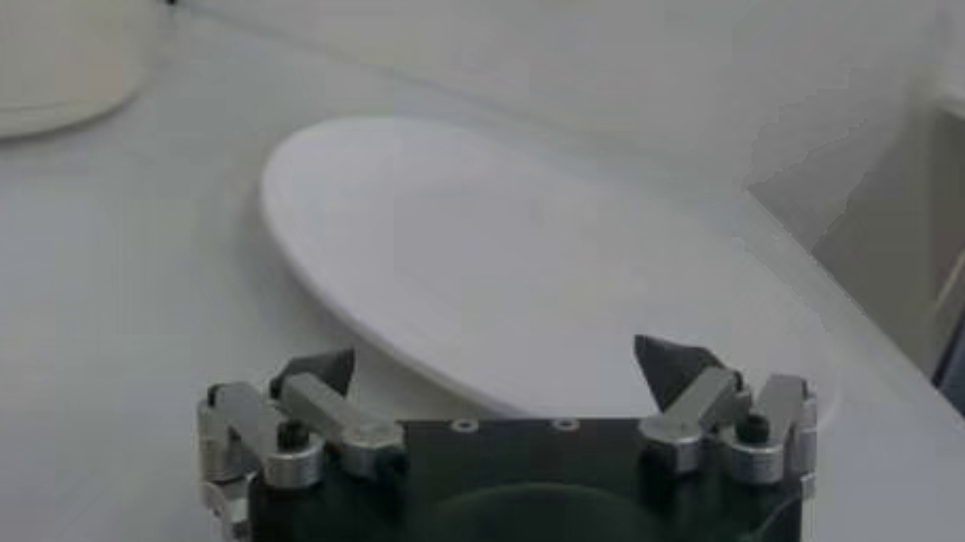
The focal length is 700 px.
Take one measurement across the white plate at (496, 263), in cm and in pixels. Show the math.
Actual size ≈ 28.1 cm
Opposite edges: (263, 194), (837, 394)
Size in the image = √((837 − 263)² + (394 − 194)²) = 608 px
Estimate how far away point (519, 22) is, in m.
0.678
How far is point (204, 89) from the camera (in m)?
0.501
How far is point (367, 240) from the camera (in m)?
0.356
